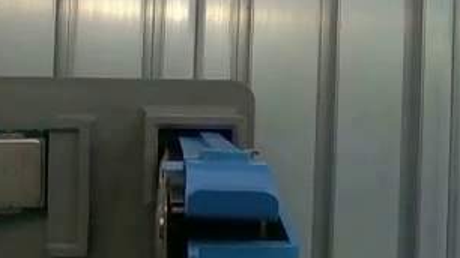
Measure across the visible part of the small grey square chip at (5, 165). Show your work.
Physical size ≈ 3.2 cm
Edge pixels: (5, 135), (5, 212)
Apparent size = 212 − 135 = 77 px
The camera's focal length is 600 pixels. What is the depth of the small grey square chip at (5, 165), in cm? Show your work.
Depth = focal length × physical size / apparent size = 600 × 3.2 / 77 = 24.9 cm
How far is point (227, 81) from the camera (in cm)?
26.5
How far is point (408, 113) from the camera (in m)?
0.276
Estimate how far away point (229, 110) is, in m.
0.262
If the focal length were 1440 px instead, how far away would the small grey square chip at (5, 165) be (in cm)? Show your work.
Depth = focal length × physical size / apparent size = 1440 × 3.2 / 77 = 59.8 cm
